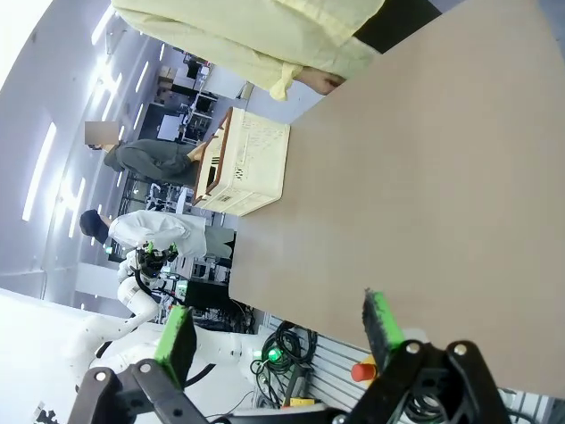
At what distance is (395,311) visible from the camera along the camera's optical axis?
0.47m

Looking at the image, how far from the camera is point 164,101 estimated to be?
5.62 meters

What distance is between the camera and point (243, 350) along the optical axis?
39.44 inches

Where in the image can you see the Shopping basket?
[252, 167]

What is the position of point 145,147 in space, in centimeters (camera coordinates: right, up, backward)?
(-86.6, 40.8, -187.0)

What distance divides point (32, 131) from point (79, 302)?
3.35 metres

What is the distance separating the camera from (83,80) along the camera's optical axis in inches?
129.86

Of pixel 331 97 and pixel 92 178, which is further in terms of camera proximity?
pixel 92 178

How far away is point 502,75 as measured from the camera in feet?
1.16

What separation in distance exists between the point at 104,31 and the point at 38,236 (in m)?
2.80

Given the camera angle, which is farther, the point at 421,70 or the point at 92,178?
the point at 92,178

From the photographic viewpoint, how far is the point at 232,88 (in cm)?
456.4

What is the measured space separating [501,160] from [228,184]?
71.2cm

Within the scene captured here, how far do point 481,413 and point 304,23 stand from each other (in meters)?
0.85

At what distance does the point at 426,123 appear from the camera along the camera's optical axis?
1.611 ft

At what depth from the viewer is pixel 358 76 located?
0.72 metres

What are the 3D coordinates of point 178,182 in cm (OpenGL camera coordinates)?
(-67.9, 19.5, -202.4)

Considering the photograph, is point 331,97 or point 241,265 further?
point 241,265
